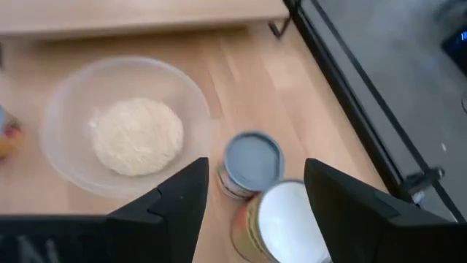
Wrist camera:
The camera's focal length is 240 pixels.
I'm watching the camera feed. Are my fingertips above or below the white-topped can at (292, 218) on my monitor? Above
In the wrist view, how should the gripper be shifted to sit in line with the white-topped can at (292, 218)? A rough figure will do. Right 34 millimetres and down 70 millimetres
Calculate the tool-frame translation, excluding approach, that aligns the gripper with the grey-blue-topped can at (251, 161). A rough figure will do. Right 7 millimetres and down 58 millimetres
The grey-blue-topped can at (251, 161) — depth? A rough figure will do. About 242 millimetres
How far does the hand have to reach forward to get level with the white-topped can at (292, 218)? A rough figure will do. About 49 millimetres
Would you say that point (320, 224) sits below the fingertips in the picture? Yes
